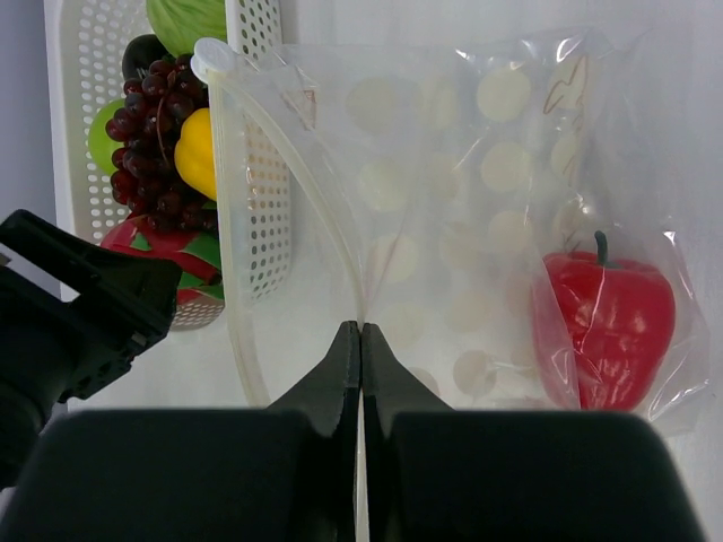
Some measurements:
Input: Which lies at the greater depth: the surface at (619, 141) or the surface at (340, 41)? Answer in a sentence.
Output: It would be the surface at (340, 41).
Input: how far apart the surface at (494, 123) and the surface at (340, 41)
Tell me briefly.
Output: Roughly 0.156m.
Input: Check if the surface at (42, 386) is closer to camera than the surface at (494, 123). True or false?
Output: true
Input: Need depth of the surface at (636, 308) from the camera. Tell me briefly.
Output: Roughly 0.214m from the viewpoint.
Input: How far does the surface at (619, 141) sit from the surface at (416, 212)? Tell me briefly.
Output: About 0.134m apart.
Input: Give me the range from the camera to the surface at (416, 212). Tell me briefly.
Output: Somewhere near 0.313m.
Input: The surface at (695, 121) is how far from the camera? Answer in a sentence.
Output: I'd estimate 0.252m.
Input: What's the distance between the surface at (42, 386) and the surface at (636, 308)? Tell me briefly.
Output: About 0.292m, straight-line.
